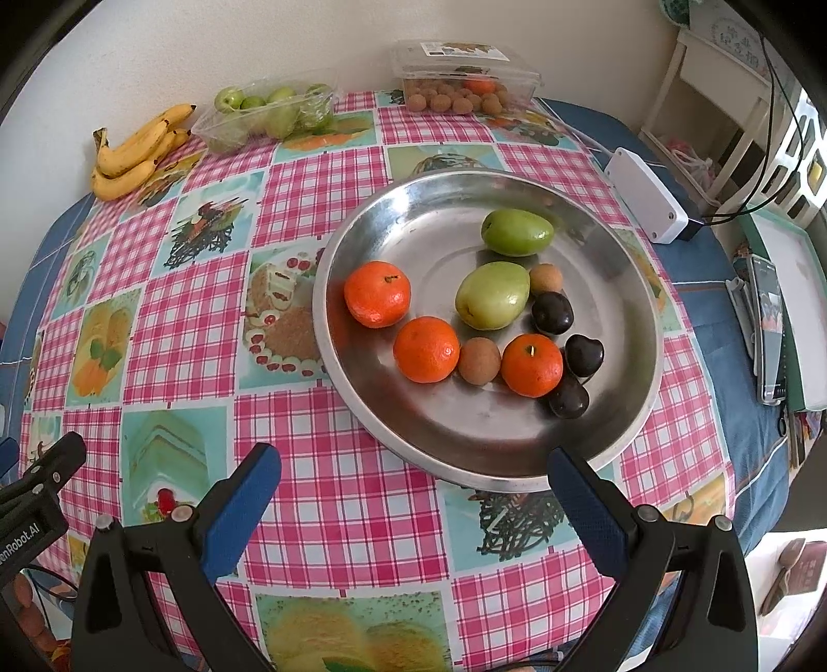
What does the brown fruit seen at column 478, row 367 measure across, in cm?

2.3 centimetres.

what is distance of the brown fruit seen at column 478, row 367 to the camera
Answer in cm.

16.9 centimetres.

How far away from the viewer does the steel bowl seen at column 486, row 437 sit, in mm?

172 millimetres.

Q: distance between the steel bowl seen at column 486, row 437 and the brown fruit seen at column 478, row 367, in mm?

41 millimetres.

